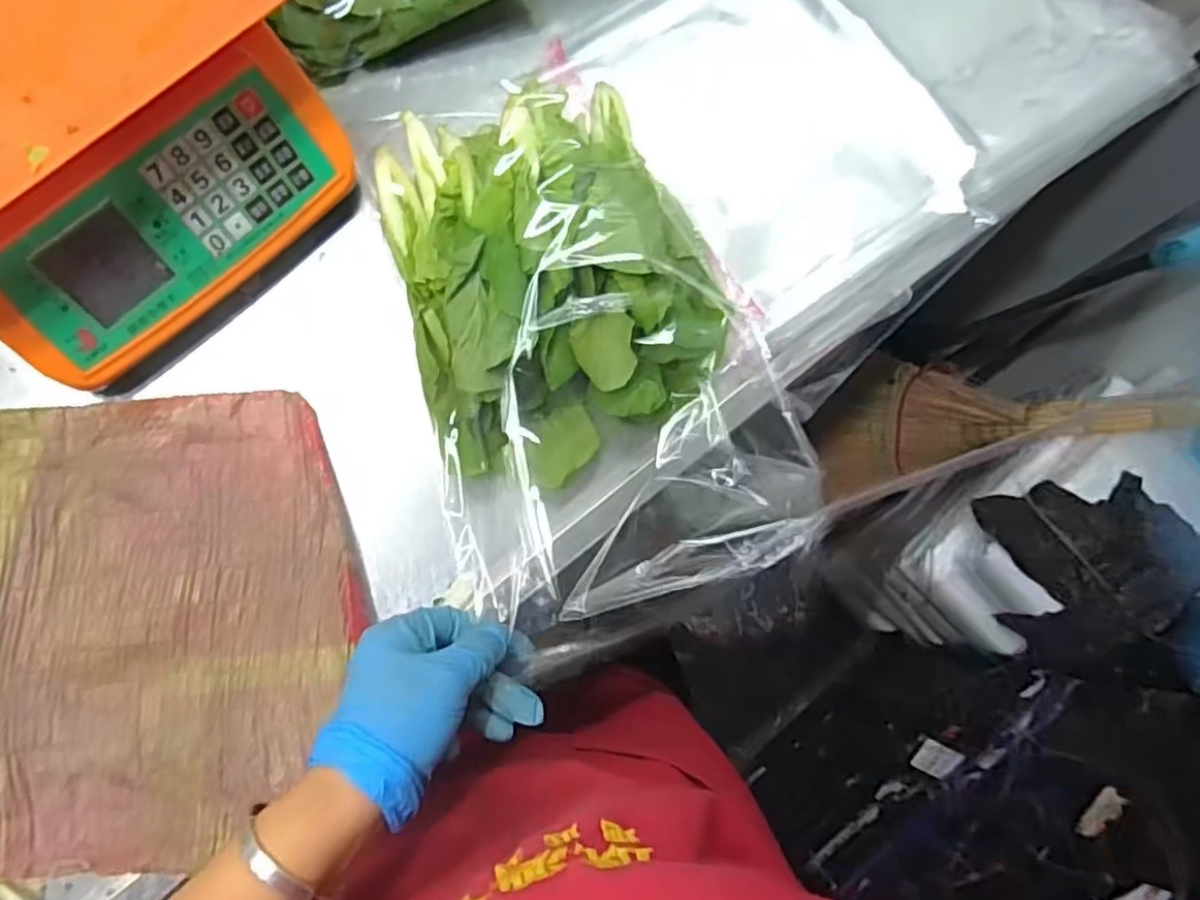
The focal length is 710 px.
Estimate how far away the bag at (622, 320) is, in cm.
42.0
